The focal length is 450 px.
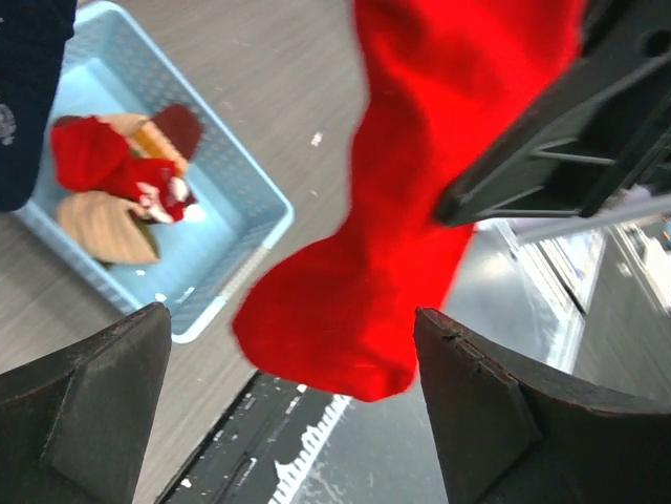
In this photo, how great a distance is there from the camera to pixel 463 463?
10.6 centimetres

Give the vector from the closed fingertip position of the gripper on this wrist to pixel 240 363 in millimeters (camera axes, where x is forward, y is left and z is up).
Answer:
(387, 99, -115)

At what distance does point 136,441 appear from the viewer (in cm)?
11.4

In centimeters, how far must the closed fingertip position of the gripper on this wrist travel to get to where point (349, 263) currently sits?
2.6

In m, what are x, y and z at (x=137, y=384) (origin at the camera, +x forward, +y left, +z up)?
(0.114, 0.052, -0.035)

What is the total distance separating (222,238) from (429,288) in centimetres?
42.4

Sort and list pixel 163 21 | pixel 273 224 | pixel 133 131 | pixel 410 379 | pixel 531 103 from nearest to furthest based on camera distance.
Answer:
pixel 531 103, pixel 410 379, pixel 133 131, pixel 273 224, pixel 163 21

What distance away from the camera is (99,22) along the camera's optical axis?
1.433ft

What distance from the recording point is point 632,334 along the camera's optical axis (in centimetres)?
339.9

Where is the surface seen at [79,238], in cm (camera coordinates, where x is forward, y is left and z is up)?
(40.4, 24.0, 1.2)

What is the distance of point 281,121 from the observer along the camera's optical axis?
65.9 centimetres

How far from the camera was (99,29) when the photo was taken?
0.446m

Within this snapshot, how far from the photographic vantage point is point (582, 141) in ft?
0.565

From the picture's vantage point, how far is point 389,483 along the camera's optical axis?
638 mm

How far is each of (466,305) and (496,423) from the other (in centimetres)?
78.6

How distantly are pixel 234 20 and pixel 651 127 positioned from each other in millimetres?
612

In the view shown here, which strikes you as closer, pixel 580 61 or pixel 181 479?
pixel 580 61

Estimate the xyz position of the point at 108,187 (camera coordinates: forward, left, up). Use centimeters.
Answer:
(42.0, 21.9, 6.2)

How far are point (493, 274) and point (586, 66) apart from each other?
2.701 feet

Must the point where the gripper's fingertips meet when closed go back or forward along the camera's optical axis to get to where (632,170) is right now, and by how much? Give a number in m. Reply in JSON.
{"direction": "forward", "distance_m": 0.024}

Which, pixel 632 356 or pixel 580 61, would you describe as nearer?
pixel 580 61

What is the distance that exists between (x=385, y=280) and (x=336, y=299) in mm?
20

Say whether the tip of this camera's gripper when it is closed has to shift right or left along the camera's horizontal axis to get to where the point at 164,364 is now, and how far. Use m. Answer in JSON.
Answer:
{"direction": "left", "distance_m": 0.039}

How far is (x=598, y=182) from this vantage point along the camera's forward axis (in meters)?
0.176

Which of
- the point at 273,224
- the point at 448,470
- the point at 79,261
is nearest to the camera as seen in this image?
the point at 448,470

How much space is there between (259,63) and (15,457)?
66.8 cm

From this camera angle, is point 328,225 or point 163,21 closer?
point 163,21
